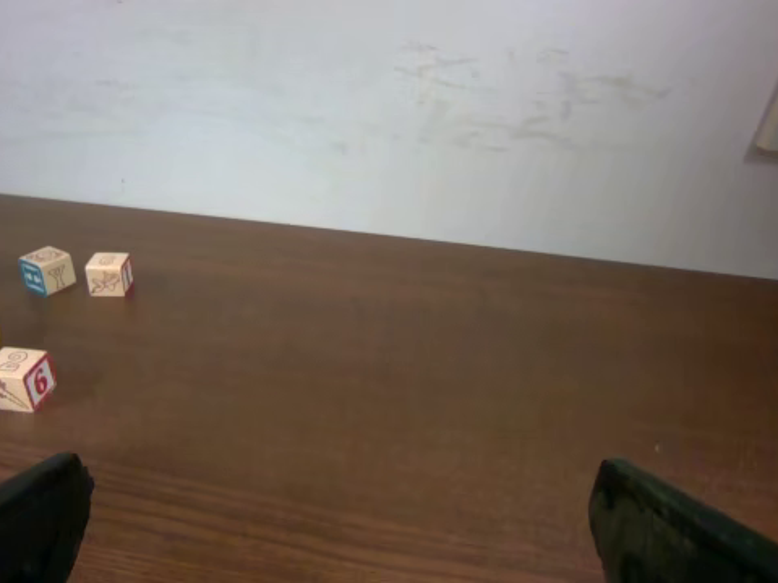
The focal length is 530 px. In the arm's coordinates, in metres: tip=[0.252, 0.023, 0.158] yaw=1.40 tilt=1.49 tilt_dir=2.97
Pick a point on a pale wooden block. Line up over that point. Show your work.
Pale wooden block: at (15, 374)
Going straight down, the gripper lands: below the picture
Error right in the picture ≈ -0.195 m
Error up in the picture ≈ 0.192 m
Picture right, in the arm's axes = (cos(yaw), sin(yaw)) = (cos(1.40), sin(1.40)) = (0.170, 0.985)
Picture up, in the arm's axes = (-sin(yaw), cos(yaw)) = (-0.985, 0.170)
Move = error right · picture right + error up · picture up = -0.195 · (0.170, 0.985) + 0.192 · (-0.985, 0.170) = (-0.222, -0.159) m
Goal = tip + move = (0.252, 0.023) + (-0.222, -0.159) = (0.030, -0.136) m
Length of the move = √((-0.222)² + (-0.159)²) = 0.273 m
Lined up already (within 0.02 m)? 0.273 ≥ 0.02, so no
